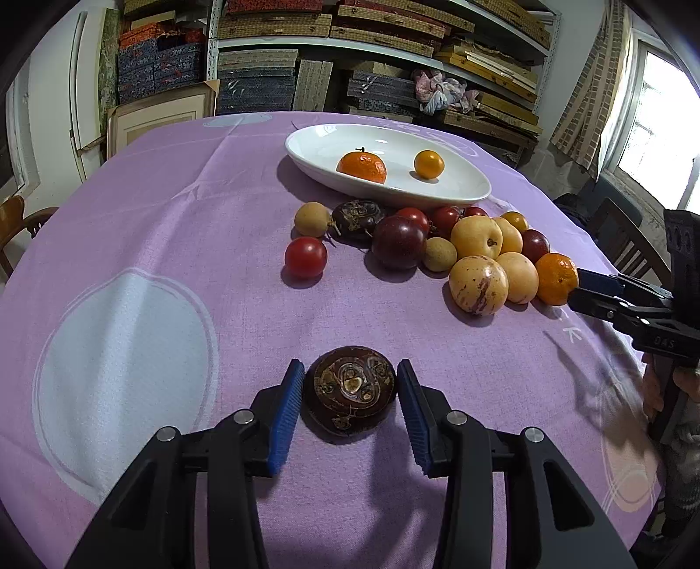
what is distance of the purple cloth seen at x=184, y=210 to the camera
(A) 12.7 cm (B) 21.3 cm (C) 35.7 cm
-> (B)
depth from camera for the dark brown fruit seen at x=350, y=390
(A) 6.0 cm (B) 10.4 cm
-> (B)
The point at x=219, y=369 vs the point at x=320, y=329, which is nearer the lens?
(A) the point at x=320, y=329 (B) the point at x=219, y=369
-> (B)
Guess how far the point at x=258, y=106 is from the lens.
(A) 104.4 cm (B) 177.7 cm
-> (A)
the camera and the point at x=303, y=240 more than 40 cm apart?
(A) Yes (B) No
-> (B)
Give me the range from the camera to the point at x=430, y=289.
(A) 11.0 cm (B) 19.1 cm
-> (B)
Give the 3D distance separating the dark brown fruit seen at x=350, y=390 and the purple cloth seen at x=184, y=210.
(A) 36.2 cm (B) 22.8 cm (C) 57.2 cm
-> (B)
